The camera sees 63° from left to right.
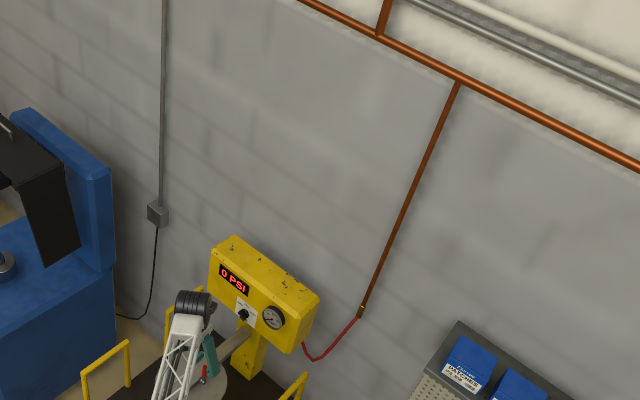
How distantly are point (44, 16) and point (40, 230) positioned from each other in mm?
1006

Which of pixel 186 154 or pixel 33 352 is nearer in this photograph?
pixel 186 154

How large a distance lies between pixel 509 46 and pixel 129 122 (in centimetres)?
172.9

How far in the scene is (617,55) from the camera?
1.11m

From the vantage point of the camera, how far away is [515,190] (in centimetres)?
138.2

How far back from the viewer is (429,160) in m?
1.50

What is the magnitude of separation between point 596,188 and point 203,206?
156.3 cm

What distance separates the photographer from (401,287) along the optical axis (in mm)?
1784

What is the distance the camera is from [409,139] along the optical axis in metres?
1.51

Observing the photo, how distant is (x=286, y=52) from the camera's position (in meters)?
1.64

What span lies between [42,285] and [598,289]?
7.555 feet

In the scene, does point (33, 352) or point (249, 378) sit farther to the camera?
point (33, 352)

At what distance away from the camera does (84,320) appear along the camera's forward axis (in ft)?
8.74

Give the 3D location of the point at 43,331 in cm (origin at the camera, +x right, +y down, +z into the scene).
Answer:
(-129.0, 61.3, 245.2)

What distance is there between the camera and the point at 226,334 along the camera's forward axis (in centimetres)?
266.8

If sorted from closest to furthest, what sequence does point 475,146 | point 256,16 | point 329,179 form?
point 475,146 → point 256,16 → point 329,179

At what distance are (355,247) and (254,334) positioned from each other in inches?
23.68

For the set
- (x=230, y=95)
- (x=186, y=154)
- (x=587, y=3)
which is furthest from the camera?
(x=186, y=154)

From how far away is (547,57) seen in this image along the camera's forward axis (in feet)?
3.84

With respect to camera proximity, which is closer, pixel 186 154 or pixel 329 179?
pixel 329 179

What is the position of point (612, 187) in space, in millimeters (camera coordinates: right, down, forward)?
(685, -29, 1232)

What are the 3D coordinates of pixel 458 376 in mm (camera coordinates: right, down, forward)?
(392, 500, 1489)

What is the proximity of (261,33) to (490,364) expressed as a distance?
1211 mm
